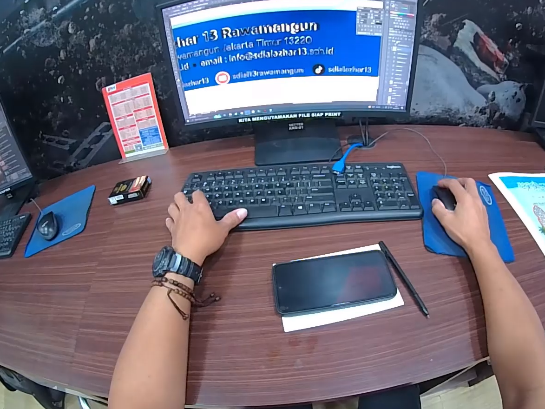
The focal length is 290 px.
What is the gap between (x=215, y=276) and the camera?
0.412 m

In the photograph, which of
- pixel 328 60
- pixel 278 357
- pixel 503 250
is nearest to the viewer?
pixel 278 357

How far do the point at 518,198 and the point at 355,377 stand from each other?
50.8 centimetres

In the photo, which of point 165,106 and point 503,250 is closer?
point 503,250

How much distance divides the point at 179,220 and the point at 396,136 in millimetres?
518

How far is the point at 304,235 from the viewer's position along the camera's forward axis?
0.441 metres

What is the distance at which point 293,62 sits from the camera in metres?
0.509

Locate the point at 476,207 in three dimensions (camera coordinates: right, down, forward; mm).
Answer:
(316, -2, 364)

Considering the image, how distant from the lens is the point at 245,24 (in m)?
0.459

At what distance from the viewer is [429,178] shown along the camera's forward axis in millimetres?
508

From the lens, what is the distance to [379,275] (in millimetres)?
363

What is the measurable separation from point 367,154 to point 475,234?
302 millimetres

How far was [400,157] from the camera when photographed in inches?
22.27

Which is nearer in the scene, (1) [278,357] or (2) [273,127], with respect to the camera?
(1) [278,357]

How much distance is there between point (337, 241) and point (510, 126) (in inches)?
32.86

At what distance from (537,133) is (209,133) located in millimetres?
1017

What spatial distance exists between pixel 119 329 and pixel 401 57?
0.697 meters

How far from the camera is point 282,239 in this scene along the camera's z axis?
1.457ft

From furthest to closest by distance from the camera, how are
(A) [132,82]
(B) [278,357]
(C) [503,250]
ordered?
(A) [132,82], (C) [503,250], (B) [278,357]

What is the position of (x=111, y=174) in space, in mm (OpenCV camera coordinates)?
(-435, -88, 680)

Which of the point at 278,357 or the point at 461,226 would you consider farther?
the point at 461,226

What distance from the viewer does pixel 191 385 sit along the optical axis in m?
0.294

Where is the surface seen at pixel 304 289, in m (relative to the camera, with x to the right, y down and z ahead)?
(0.041, 0.112, 0.361)
